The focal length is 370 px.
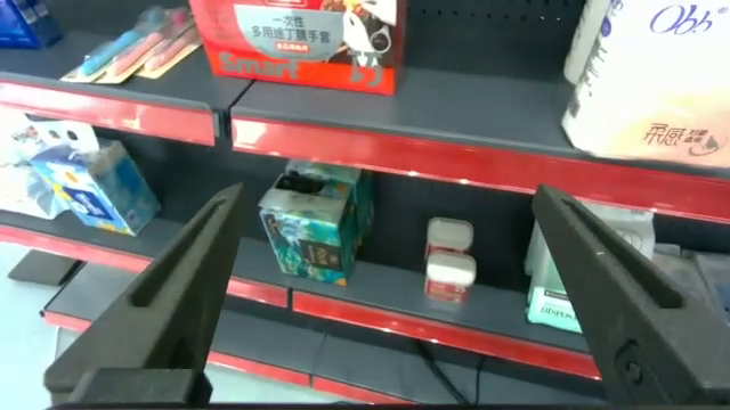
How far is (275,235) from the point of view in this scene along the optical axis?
24.44 inches

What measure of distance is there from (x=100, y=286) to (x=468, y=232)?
0.988m

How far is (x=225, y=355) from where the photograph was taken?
3.031 ft

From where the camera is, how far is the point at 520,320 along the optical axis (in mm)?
660

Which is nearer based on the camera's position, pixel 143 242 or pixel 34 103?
pixel 34 103

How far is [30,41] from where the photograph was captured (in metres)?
0.501

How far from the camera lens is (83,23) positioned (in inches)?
22.26

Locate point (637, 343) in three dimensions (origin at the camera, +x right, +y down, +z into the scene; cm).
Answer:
(5.5, 2.7, 7.6)

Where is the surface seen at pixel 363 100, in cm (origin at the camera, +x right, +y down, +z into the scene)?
(-0.2, -12.3, 42.3)

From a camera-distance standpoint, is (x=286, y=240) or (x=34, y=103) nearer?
(x=34, y=103)

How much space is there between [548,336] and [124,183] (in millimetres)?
817

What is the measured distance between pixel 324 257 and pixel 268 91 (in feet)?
0.988

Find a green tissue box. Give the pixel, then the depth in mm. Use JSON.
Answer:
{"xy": [314, 222], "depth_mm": 573}

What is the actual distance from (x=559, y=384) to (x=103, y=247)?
1067 millimetres

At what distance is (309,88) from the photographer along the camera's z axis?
0.444 m

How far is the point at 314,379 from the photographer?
90.5 cm

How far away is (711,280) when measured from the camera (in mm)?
651
